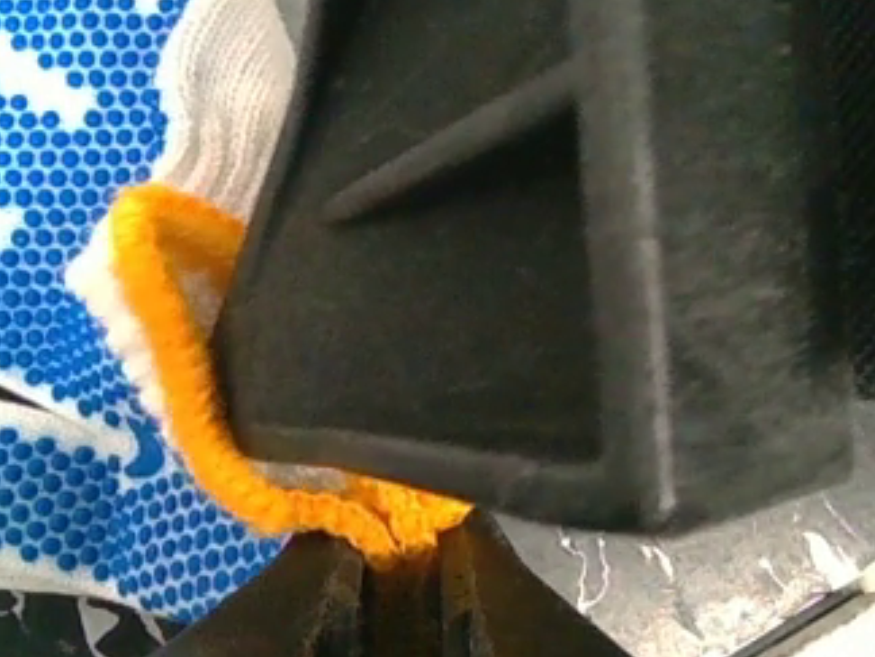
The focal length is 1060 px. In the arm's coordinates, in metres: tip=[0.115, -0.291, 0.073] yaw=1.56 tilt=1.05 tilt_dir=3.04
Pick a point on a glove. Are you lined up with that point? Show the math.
Glove: pixel (9, 22)
Spot straight below the gripper: (406, 501)
Gap right in the image ≈ -0.071 m
Gap up in the image ≈ 0.093 m
Image right, in the arm's axes = (cos(yaw), sin(yaw)) = (cos(1.56), sin(1.56)) = (0.011, 1.000)
Image up, in the arm's axes = (-sin(yaw), cos(yaw)) = (-1.000, 0.011)
Move = gap right × image right + gap up × image up = -0.071 × (0.011, 1.000) + 0.093 × (-1.000, 0.011) = (-0.094, -0.070) m
Goal = tip + move = (0.115, -0.291) + (-0.094, -0.070) = (0.021, -0.361) m
Length of the move = √((-0.094)² + (-0.070)²) = 0.117 m
Lined up (within 0.02 m)? 0.117 ≥ 0.02, so no
